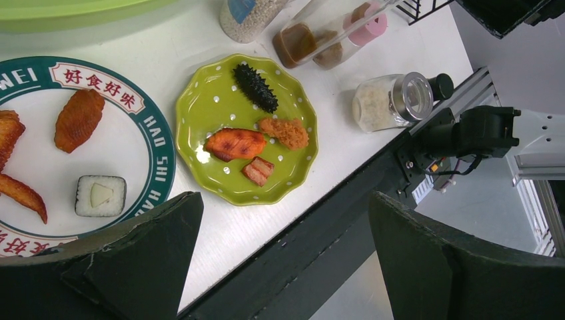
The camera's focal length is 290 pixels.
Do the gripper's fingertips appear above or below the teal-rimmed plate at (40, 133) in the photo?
below
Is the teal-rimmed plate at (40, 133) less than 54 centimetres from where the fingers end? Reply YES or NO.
YES
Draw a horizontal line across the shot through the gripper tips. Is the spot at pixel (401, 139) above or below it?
above
